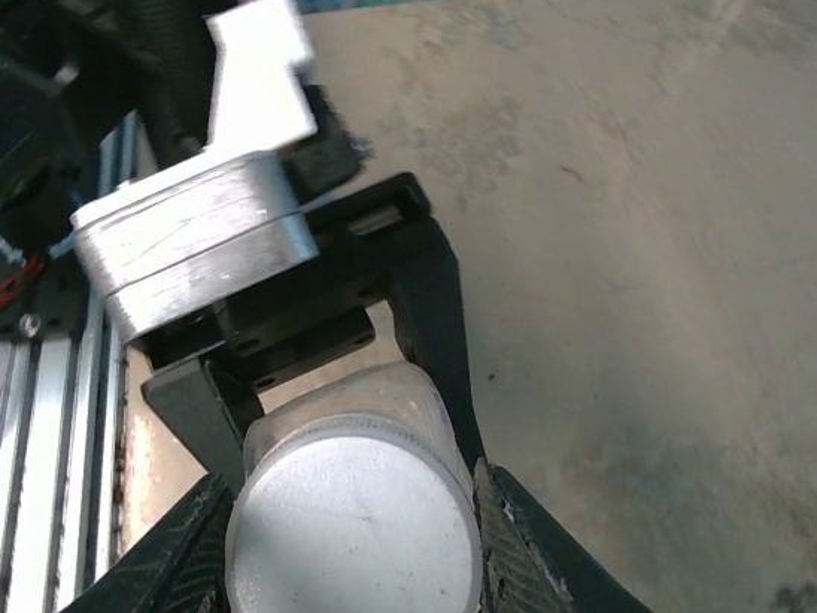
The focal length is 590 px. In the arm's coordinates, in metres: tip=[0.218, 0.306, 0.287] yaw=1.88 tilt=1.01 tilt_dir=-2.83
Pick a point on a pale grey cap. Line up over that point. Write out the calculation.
Pale grey cap: at (346, 545)
Going straight down, the gripper lands at: (355, 500)
Offset right in the image ≈ -0.001 m
Offset up in the image ≈ -0.009 m
Image right, in the arm's axes = (cos(yaw), sin(yaw)) = (cos(1.88), sin(1.88)) = (-0.304, 0.953)
Image up, in the arm's axes = (-sin(yaw), cos(yaw)) = (-0.953, -0.304)
Move = offset right × image right + offset up × image up = -0.001 × (-0.304, 0.953) + (-0.009) × (-0.953, -0.304) = (0.009, 0.002) m
New position = tip + move = (0.218, 0.306) + (0.009, 0.002) = (0.227, 0.308) m
Distance to move = √(0.009² + 0.002²) = 0.009 m
Already lined up (within 0.02 m)? 0.009 < 0.02, so yes
